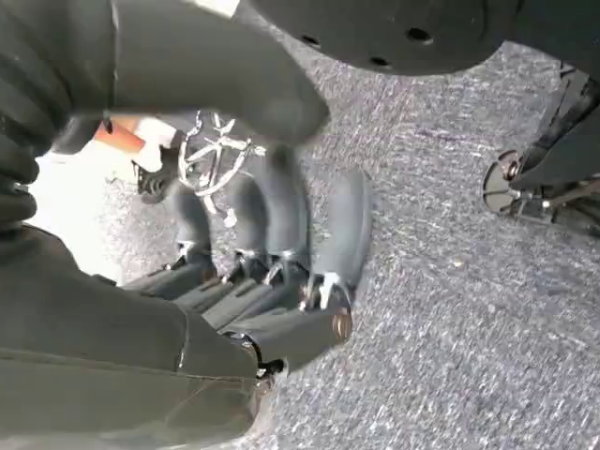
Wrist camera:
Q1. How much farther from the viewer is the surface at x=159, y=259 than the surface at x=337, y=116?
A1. 14.4 inches

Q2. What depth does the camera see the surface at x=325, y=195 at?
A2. 34.5 inches

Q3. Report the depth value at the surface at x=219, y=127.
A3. 46.4 inches

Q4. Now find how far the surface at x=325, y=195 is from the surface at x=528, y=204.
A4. 16.0 inches

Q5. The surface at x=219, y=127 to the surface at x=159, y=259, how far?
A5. 17.9 inches

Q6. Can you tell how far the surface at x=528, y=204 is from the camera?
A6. 23.0 inches

